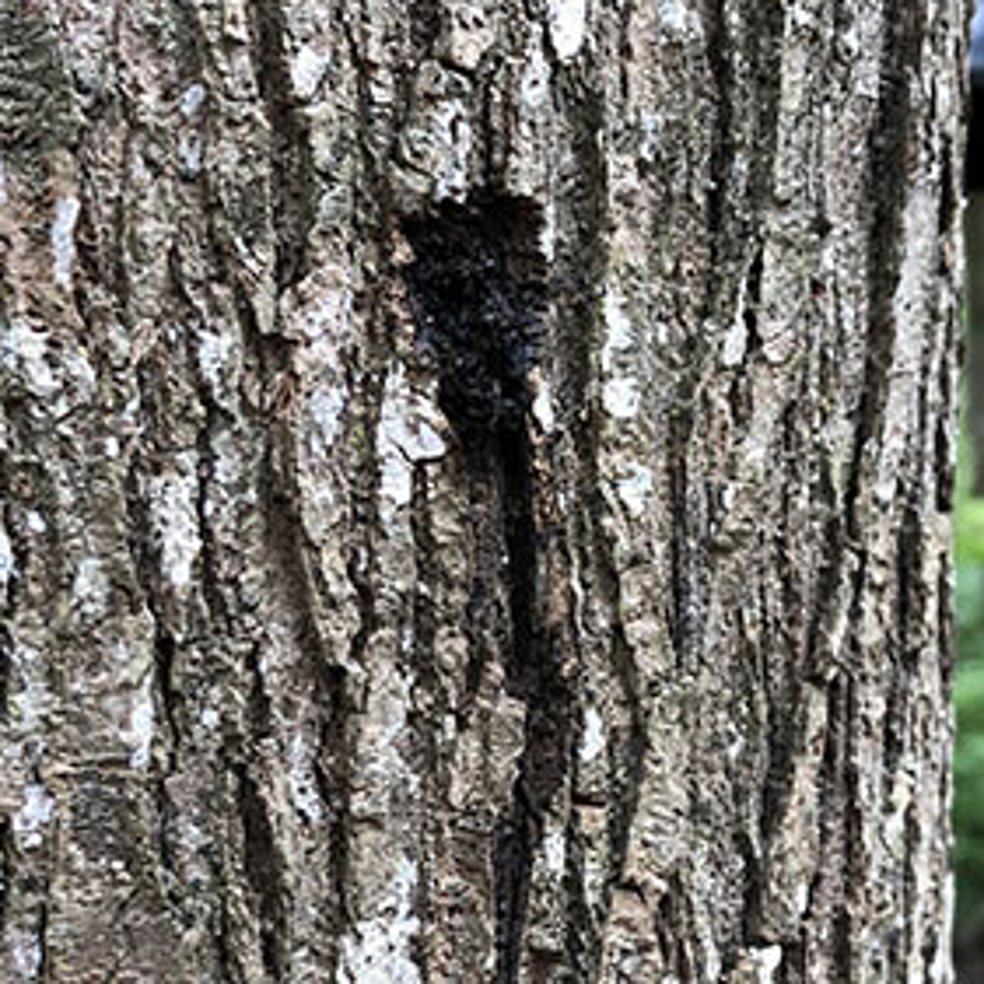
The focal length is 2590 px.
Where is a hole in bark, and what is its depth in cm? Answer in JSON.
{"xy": [481, 309], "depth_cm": 33.5}
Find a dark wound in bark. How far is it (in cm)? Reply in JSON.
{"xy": [537, 670], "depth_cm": 34.3}
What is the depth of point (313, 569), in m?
0.332
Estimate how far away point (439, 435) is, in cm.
33.5
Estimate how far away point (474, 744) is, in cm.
34.1
